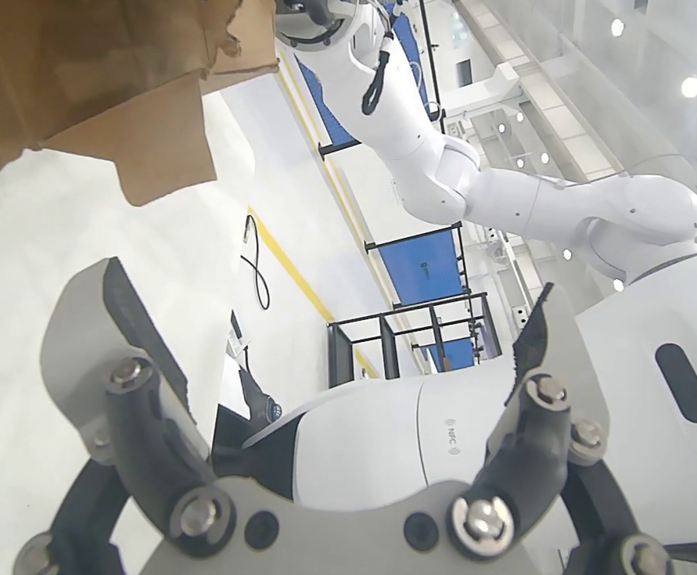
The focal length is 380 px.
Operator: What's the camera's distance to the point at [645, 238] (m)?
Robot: 0.45
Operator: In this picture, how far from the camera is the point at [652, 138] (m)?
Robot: 4.07
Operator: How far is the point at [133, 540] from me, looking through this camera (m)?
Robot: 0.28
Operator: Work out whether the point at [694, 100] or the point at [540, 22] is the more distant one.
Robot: point at [540, 22]
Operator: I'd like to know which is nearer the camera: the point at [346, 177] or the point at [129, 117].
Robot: point at [129, 117]
